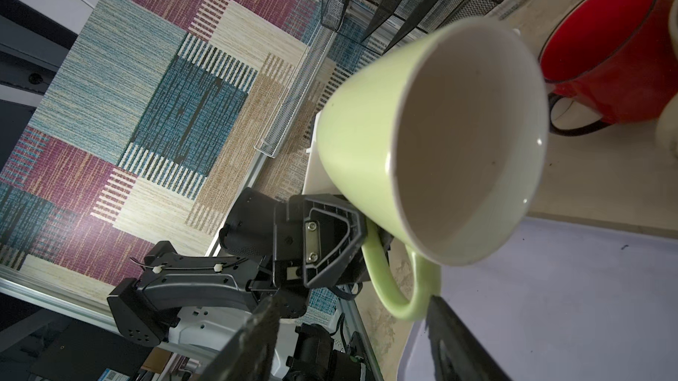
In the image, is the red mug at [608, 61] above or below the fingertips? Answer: above
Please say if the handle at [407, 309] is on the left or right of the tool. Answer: right
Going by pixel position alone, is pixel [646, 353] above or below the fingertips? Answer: below
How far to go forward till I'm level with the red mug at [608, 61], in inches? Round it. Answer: approximately 5 in
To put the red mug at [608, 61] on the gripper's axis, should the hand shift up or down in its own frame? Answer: up
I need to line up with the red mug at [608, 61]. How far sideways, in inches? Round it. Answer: 8 in right
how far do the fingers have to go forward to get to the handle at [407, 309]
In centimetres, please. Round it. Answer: approximately 1 cm
